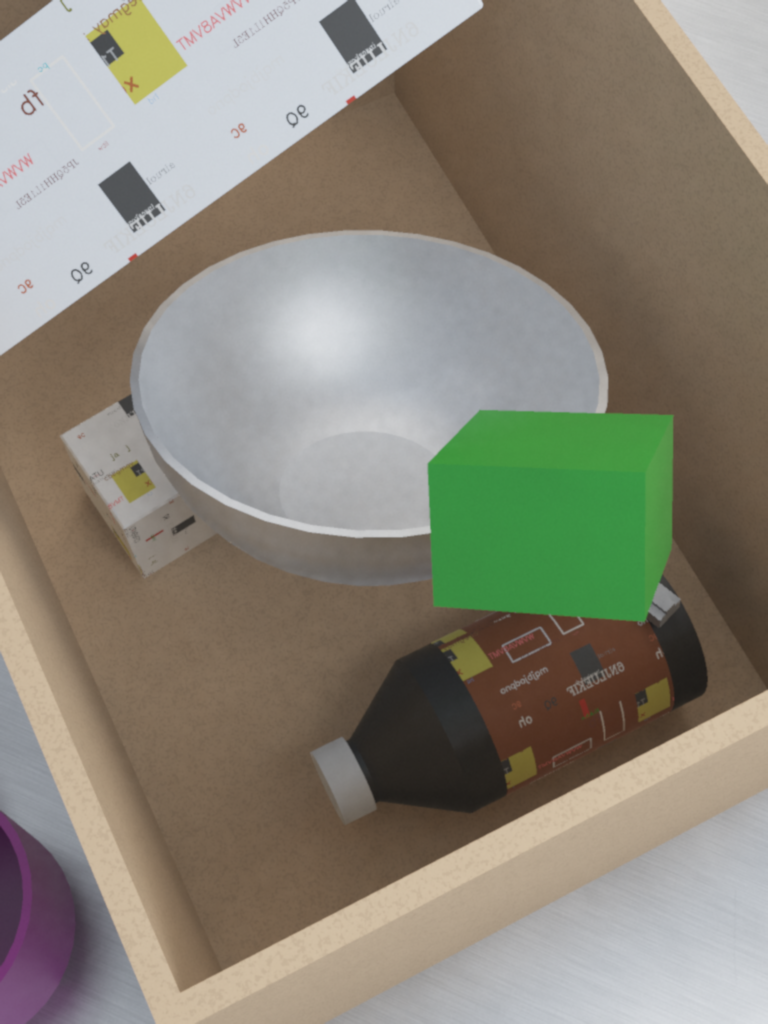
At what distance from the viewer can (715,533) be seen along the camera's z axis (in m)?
0.564

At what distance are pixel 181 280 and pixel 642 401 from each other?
0.731 feet

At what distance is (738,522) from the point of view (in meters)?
0.539

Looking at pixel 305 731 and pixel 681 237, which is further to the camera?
pixel 305 731

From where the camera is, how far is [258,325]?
555 mm

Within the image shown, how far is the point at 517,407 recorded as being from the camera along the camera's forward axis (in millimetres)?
545

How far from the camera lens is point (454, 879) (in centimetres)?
33.9

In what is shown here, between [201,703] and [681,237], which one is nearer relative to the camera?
[681,237]

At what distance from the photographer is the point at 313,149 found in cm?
68.5

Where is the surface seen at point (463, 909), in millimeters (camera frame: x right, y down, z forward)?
(22, 111, 398)

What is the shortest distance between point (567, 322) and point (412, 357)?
7.3cm

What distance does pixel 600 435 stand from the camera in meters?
0.400

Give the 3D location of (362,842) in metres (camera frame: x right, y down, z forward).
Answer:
(-0.008, 0.130, 0.557)

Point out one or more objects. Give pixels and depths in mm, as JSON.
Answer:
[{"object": "bowl", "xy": [346, 390], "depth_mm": 569}, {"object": "bottle", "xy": [508, 707], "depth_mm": 514}]

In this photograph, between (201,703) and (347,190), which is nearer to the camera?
(201,703)

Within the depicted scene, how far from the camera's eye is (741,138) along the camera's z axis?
16.70 inches

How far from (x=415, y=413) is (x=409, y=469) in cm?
3.0

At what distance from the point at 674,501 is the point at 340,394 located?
0.478ft
